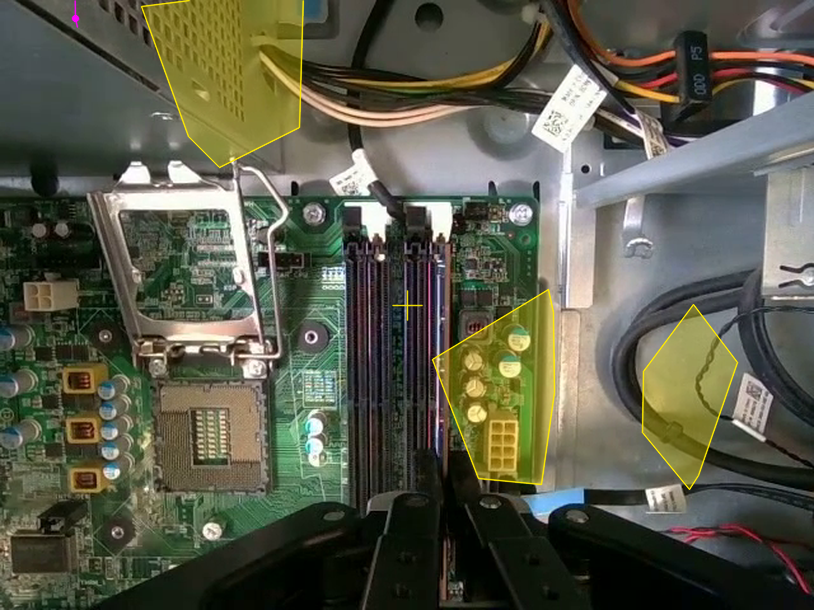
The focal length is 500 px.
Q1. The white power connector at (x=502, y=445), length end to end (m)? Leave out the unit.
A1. 0.022

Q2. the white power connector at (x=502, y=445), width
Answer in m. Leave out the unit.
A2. 0.012

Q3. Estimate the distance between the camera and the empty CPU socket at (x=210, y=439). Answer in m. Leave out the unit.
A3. 0.184

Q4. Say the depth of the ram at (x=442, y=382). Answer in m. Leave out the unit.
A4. 0.169

